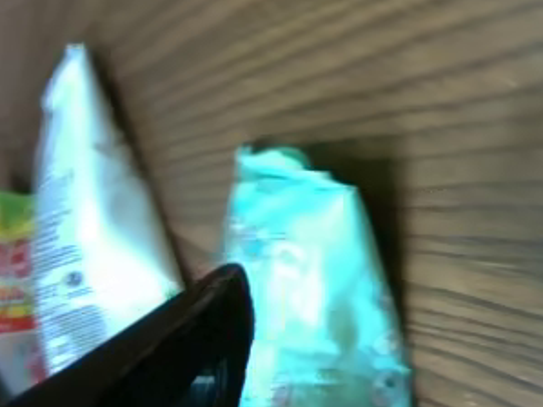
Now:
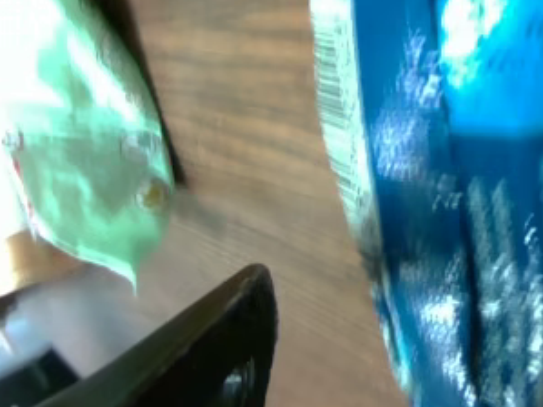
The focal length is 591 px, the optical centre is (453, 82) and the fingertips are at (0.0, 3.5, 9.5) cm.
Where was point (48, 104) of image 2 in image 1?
[319, 351]
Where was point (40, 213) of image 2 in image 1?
out of view
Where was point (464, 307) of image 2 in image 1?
out of view
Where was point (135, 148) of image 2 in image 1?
[381, 389]
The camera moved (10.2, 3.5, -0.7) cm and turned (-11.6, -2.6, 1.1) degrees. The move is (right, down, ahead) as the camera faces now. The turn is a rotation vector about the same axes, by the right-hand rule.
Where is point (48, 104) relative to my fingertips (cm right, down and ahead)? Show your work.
Same point in image 1: (319, 351)
Lens distortion: small
Corrected for the turn = (319, 351) rotated by (11.6, 2.6, -1.1) degrees = (359, 217)
Parallax in x = 359 - 48 = 311 px
Pixels from centre = 359 - 453 = -94 px
Depth = (focal length * move right - pixels from centre * move ahead) / parallax = (591 * 10.2 - (-94) * (-0.7)) / 311 = (6028.2 - 65.8) / 311 = 5962.4 / 311 = 19.2 cm
Right of the camera = (x - centre x) * depth / focal length = (48 - 453) * 19.2 / 591 = -13.2 cm
Down from the camera = (y - centre y) * depth / focal length = (104 - 82) * 19.2 / 591 = 0.7 cm
Offset = (right, down, depth) - fingertips = (-13.2, 0.7, 19.2) - (0.0, 3.5, 9.5) = (-13.2, -2.8, 9.7) cm
Between the fingers? no
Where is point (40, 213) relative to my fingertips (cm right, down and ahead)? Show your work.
Same point in image 1: out of view, so can't triangulate
Depth by eye: about 19.4 cm
Right of the camera: about -13.7 cm
Down from the camera: about 4.4 cm
Offset = (right, down, depth) - fingertips = (-13.7, 4.4, 19.4) - (0.0, 3.5, 9.5) = (-13.7, 0.9, 9.9) cm
Between the fingers? no
